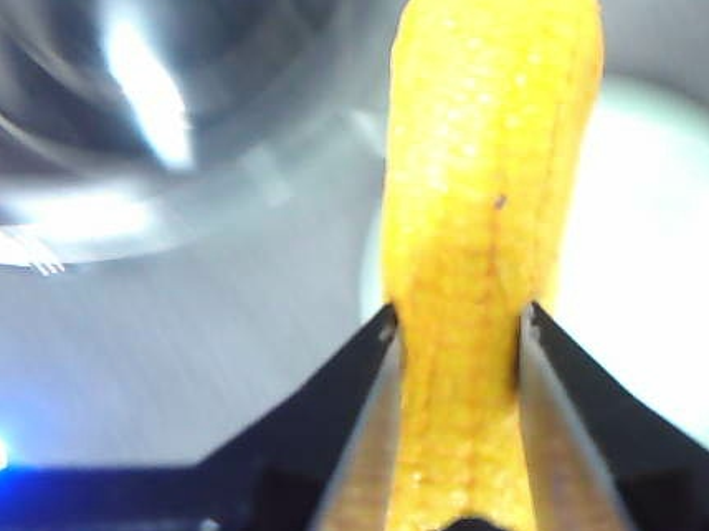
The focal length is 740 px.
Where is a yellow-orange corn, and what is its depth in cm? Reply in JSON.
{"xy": [498, 50], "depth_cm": 12.3}
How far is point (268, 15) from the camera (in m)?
0.34
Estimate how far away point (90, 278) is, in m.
0.35
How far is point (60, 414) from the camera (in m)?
0.35
